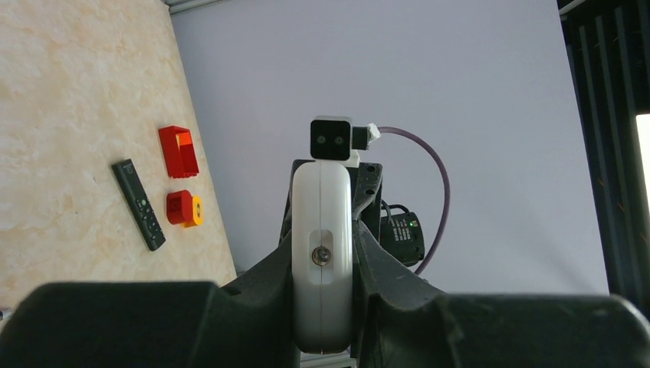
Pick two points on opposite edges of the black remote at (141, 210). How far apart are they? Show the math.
Actual size ≈ 15.3 cm
Opposite edges: (120, 161), (158, 248)
Apparent size = √((158 − 120)² + (248 − 161)²) = 95 px
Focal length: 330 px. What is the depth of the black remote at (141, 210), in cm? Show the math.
Depth = focal length × actual size ÷ apparent size = 330 × 15.3 ÷ 95 = 53.1 cm
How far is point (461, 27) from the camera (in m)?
0.82
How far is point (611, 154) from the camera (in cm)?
236.0
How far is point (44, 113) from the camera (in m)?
0.41
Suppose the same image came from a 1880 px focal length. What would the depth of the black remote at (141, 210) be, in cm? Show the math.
Depth = focal length × actual size ÷ apparent size = 1880 × 15.3 ÷ 95 = 302.8 cm
